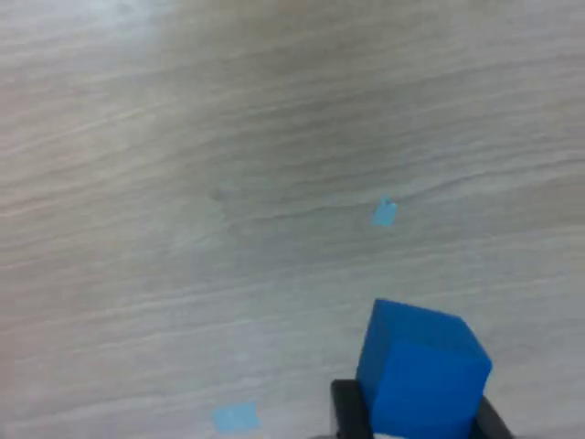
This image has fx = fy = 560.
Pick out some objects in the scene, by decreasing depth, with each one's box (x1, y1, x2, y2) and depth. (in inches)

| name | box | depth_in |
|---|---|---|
| light blue tape piece | [213, 402, 260, 434] | 13.5 |
| light blue tape piece | [372, 197, 397, 227] | 11.6 |

